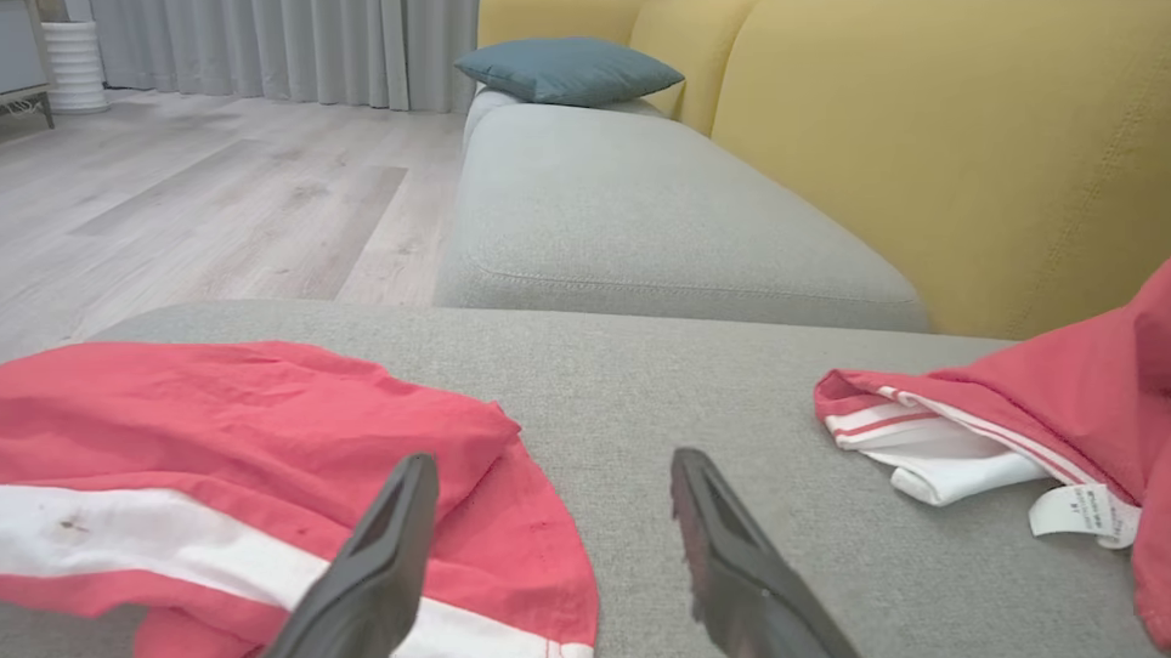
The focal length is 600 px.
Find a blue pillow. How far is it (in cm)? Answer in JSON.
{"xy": [569, 72], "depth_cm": 151.1}
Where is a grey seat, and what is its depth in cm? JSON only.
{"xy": [623, 209], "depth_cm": 71.0}
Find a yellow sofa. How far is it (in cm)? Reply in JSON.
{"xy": [988, 114], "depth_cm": 64.4}
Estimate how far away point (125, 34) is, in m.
3.04
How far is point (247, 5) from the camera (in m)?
3.02
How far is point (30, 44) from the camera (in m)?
2.16
